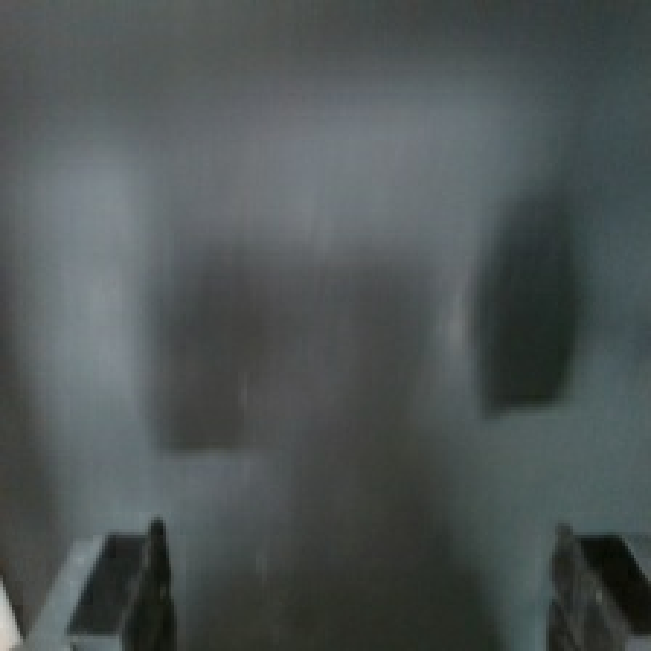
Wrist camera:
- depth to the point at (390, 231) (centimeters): 8.2
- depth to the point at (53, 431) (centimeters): 9.3
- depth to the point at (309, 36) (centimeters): 7.1
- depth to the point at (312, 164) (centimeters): 7.7
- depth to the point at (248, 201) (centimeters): 7.9
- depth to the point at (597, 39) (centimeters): 7.3
